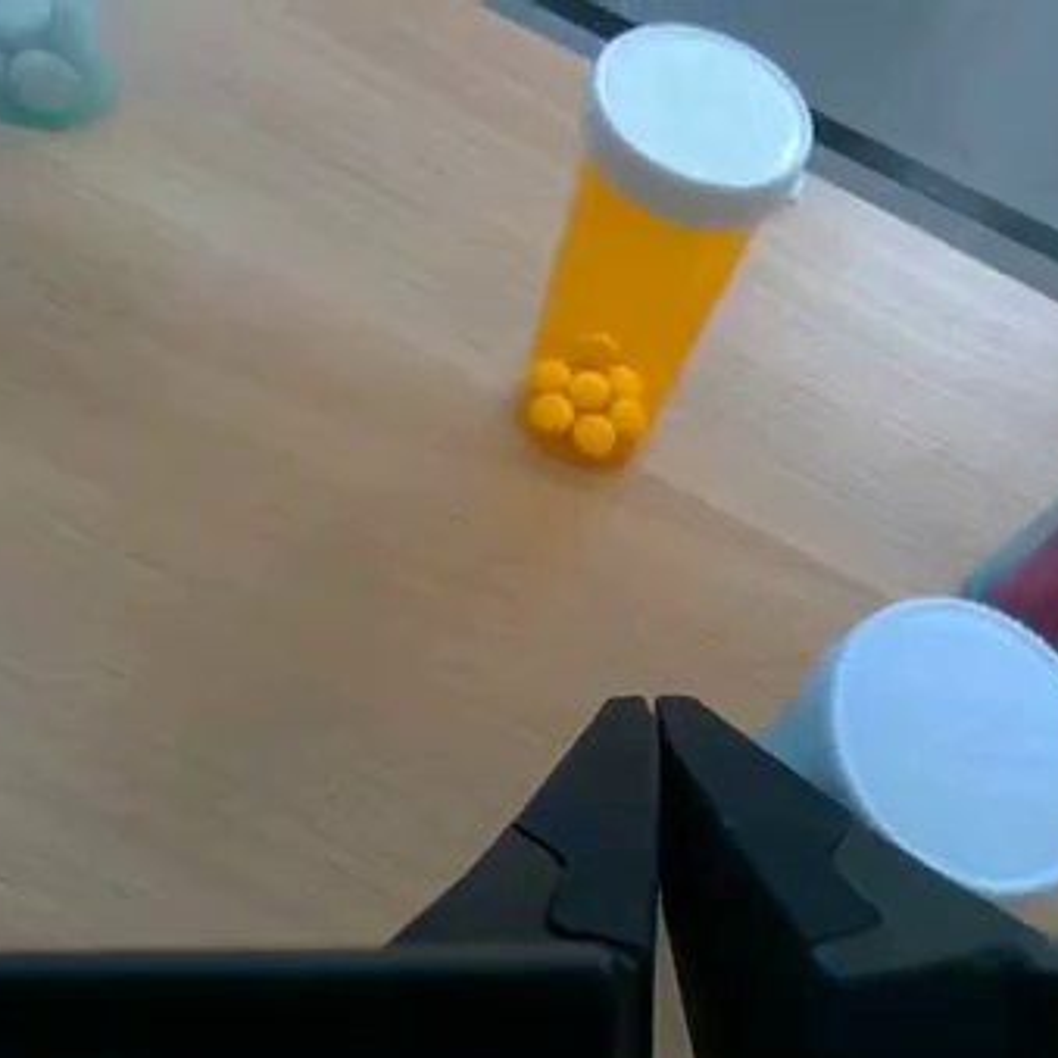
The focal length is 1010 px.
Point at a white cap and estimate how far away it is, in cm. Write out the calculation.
Pixel: (697, 123)
Edges: (593, 75), (800, 178)
Span in pixels = sqrt((800 - 593)**2 + (178 - 75)**2) = 231 px
True span ~ 2.6 cm
Distance = focal length * true span / span in pixels = 1010 * 2.6 / 231 = 11.4 cm
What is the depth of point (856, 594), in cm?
16.7
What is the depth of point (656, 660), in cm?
15.3
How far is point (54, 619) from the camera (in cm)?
13.5
